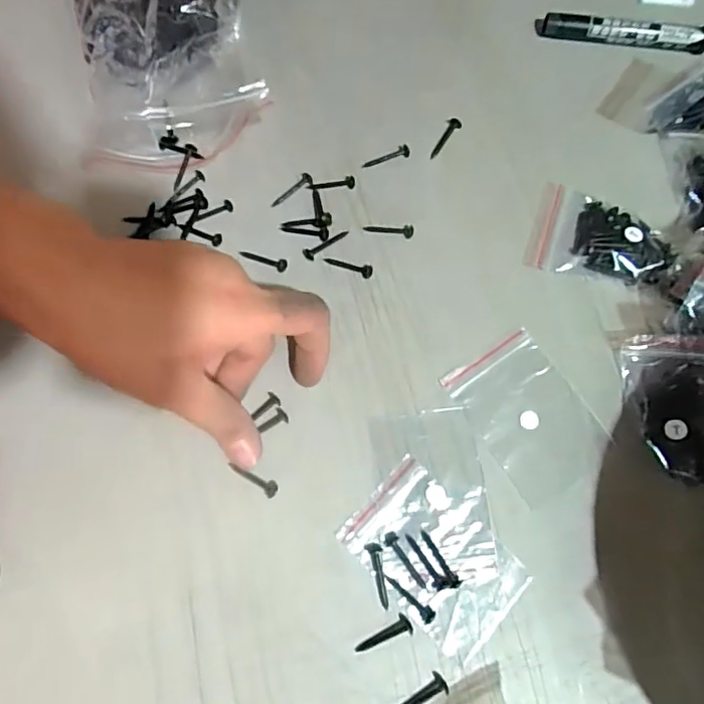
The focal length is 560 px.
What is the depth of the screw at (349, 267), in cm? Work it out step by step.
Edge pixels: (323, 260), (373, 269)
Actual span ≈ 3.0 cm
Span in the image = √((373 - 323)² + (269 - 260)²) = 51 px
Depth = focal length × actual span / span in the image = 560 × 3.0 / 51 = 32.9 cm
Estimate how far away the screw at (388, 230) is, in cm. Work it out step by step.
Edge pixels: (362, 230), (414, 230)
Actual span ≈ 3.2 cm
Span in the image = 414 - 362 = 52 px
Depth = focal length × actual span / span in the image = 560 × 3.2 / 52 = 34.5 cm
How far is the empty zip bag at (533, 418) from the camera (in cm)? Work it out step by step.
Edge pixels: (483, 353), (578, 481)
Actual span ≈ 8.9 cm
Span in the image = √((578 - 483)² + (481 - 353)²) = 159 px
Depth = focal length × actual span / span in the image = 560 × 8.9 / 159 = 31.3 cm
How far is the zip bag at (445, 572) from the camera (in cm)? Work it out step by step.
Edge pixels: (375, 489), (507, 613)
Actual span ≈ 9.5 cm
Span in the image = √((507 - 375)² + (613 - 489)²) = 181 px
Depth = focal length × actual span / span in the image = 560 × 9.5 / 181 = 29.4 cm
